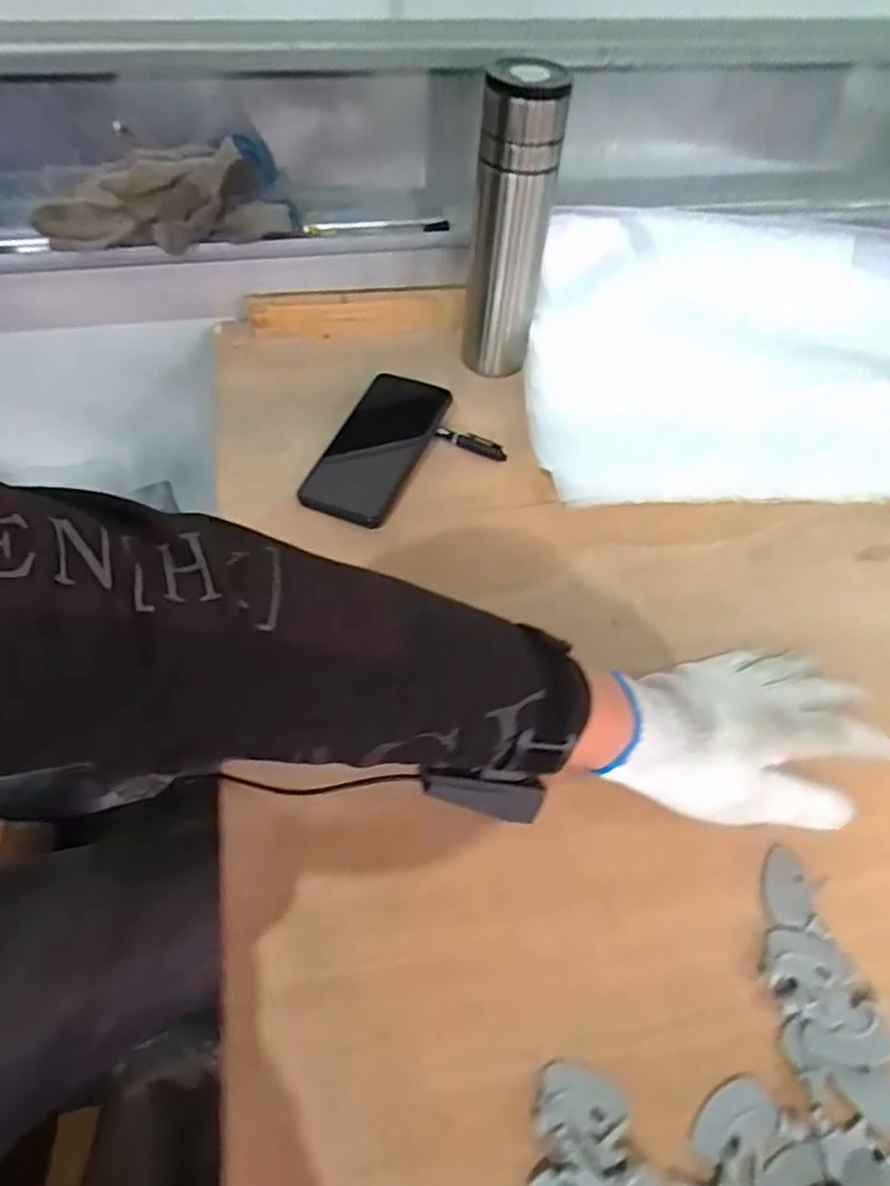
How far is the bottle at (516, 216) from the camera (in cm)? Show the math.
Endpoints: (530, 60), (500, 376)
Real size ≈ 27.4 cm
Apparent size = √((530 - 500)² + (376 - 60)²) = 317 px
Focal length ≈ 650 px
Depth = focal length · real size / apparent size = 650 · 27.4 / 317 = 56.2 cm
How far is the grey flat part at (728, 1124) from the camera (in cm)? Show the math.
Endpoints: (756, 1080), (700, 1160)
Real size ≈ 4.6 cm
Apparent size = √((756 - 700)² + (1160 - 1080)²) = 98 px
Depth = focal length · real size / apparent size = 650 · 4.6 / 98 = 30.5 cm
